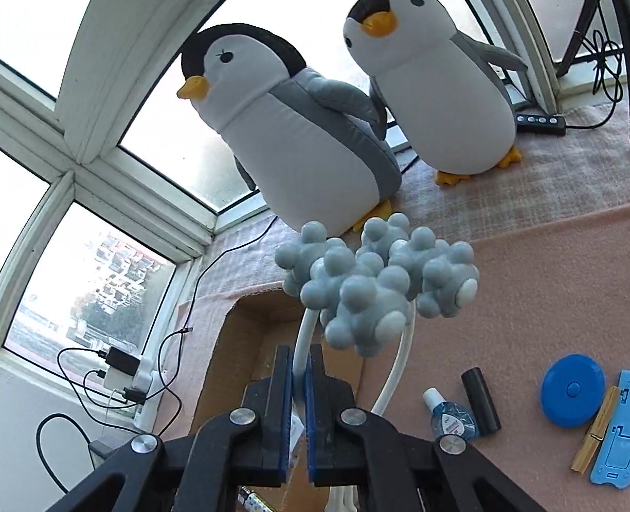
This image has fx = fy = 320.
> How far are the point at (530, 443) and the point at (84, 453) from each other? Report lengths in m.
Around 0.662 m
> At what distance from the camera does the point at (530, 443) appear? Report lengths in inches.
Around 6.0 in
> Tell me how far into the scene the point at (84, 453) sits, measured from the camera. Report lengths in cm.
Around 38.3 cm
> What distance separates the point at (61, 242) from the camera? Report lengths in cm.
Around 51.3 cm
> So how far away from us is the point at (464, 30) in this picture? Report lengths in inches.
Around 10.5 in
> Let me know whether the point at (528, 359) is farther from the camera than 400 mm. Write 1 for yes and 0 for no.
0
